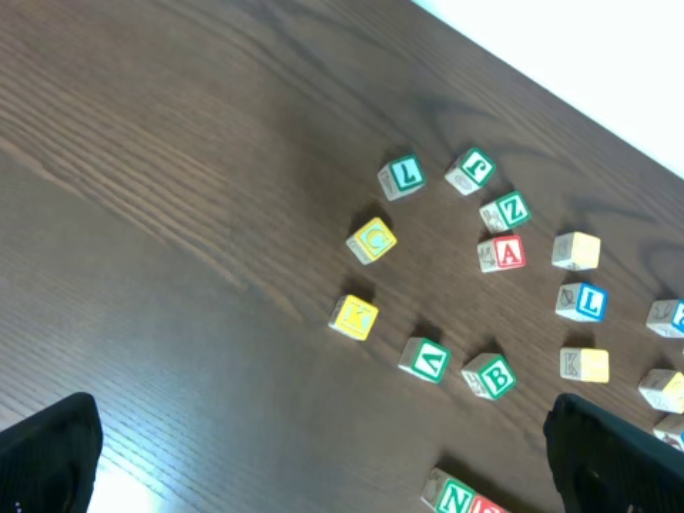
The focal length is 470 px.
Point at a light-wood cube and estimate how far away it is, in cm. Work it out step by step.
Position in the image: (666, 389)
Edges: (652, 406), (683, 374)
Apparent size = √((683 − 652)² + (406 − 374)²) = 45 px
True size ≈ 4.3 cm
Depth = focal length × true size ÷ apparent size = 470 × 4.3 ÷ 45 = 44.9 cm
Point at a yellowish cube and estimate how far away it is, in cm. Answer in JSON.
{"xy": [583, 362], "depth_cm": 43.3}
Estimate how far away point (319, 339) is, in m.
0.420
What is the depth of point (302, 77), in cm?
45.5
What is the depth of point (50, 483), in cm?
8.5
